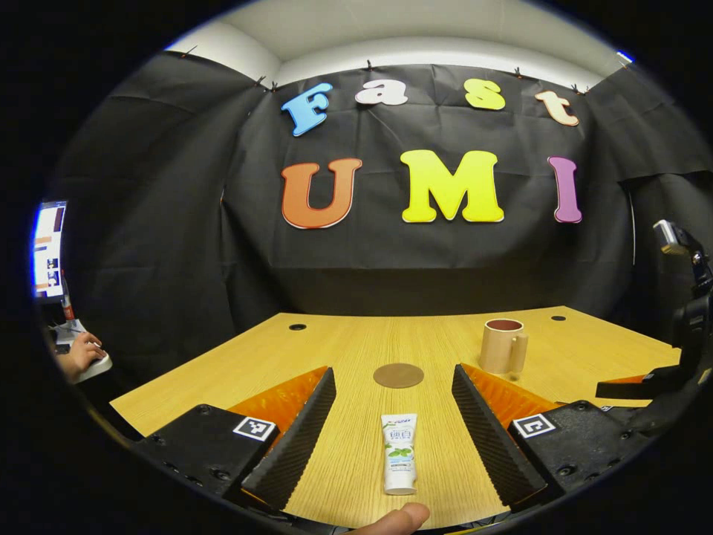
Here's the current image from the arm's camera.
**Question:** From where this photo was taken, how far away is point (473, 290)? Report lengths in millimetres. A rough figure will do.
**Answer:** approximately 682 millimetres

**Question:** how far is point (503, 258) from point (253, 241) in real life
Report lengths in millimetres. A rough figure will do.
**Answer:** approximately 839 millimetres

**Question:** From this vantage point, how far off is point (253, 241)? Report lengths in millimetres. A rough figure will do.
**Answer:** approximately 784 millimetres

